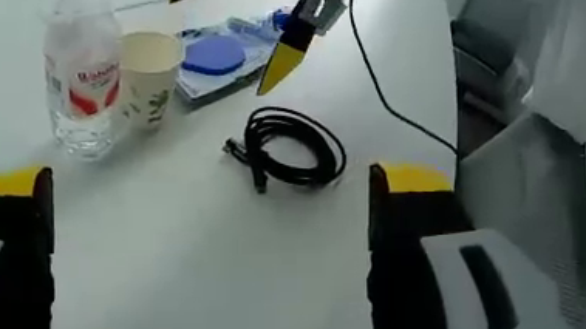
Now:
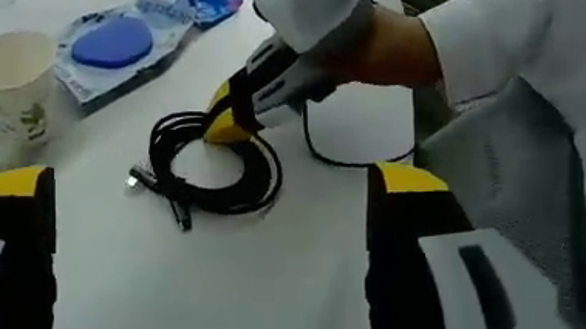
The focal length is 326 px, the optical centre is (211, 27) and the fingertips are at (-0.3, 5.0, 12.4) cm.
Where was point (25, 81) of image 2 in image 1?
[161, 69]
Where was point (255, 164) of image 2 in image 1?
[323, 151]
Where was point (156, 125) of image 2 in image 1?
[252, 115]
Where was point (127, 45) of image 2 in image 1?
[225, 57]
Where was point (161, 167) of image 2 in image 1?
[252, 144]
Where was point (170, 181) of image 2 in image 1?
[257, 154]
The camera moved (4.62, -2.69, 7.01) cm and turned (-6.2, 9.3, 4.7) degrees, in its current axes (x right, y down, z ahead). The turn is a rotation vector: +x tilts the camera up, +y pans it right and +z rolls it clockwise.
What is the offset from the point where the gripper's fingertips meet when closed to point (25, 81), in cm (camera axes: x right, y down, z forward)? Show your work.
Match in image 1: (161, 69)
Lens distortion: too large to triangulate
Depth by eye ≈ 23.0 cm
Right of the camera ≈ -15.0 cm
Down from the camera ≈ 4.3 cm
From the fingertips = (right, down, depth) - fingertips = (-15.0, 4.3, 23.0) - (-0.3, 5.0, 12.4) = (-14.7, -0.7, 10.6) cm
Between the fingers? no
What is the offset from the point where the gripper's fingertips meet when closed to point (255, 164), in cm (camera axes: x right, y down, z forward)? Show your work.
Match in image 1: (323, 151)
Lens distortion: too large to triangulate
Depth by eye ≈ 26.7 cm
Right of the camera ≈ 3.9 cm
Down from the camera ≈ 12.0 cm
From the fingertips = (right, down, depth) - fingertips = (3.9, 12.0, 26.7) - (-0.3, 5.0, 12.4) = (4.2, 7.0, 14.3) cm
Between the fingers? no
